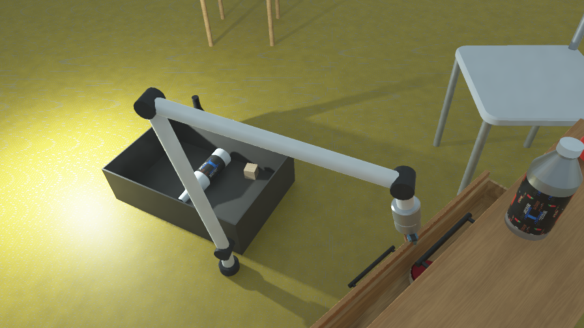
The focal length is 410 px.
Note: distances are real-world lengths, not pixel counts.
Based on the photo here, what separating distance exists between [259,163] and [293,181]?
16.8 cm

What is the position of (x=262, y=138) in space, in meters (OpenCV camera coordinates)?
(-0.066, -0.056, 0.913)

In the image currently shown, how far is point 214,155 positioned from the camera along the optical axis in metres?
1.695

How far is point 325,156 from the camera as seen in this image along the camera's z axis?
2.955ft

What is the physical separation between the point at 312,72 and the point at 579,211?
1.718 m

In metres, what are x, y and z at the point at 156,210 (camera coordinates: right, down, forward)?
(-0.504, 0.174, 1.535)

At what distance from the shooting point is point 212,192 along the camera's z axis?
164.9 centimetres

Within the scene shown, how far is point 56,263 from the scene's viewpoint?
4.735ft

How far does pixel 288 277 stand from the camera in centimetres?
136.4

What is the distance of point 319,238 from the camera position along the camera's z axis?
4.829 feet

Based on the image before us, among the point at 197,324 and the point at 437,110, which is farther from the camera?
the point at 437,110

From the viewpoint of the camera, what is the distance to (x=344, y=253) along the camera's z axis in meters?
1.422

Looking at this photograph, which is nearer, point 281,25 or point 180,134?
point 180,134

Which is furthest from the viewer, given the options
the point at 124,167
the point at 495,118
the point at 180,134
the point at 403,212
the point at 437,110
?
the point at 437,110

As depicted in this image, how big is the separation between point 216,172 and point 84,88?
43.81 inches

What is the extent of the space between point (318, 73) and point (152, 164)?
1021 millimetres

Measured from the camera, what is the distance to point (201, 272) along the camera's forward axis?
1.392m

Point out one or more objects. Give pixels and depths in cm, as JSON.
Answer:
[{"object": "bottle", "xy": [209, 170], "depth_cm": 164.4}, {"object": "block", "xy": [251, 171], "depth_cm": 166.4}]
